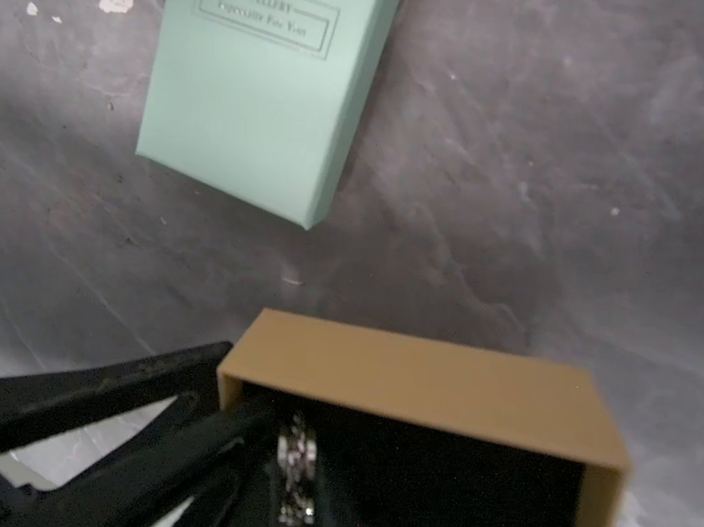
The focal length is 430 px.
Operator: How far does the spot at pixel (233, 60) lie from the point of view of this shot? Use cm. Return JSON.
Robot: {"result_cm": 9.4}
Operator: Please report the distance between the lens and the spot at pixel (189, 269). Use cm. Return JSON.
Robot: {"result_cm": 14.3}
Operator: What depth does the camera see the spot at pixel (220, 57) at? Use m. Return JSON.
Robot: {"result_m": 0.094}
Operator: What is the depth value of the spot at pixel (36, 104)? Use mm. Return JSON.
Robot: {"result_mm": 137}
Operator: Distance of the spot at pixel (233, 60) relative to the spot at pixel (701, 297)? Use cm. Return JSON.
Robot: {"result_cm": 12.3}
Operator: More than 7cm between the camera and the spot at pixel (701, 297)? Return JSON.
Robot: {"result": true}
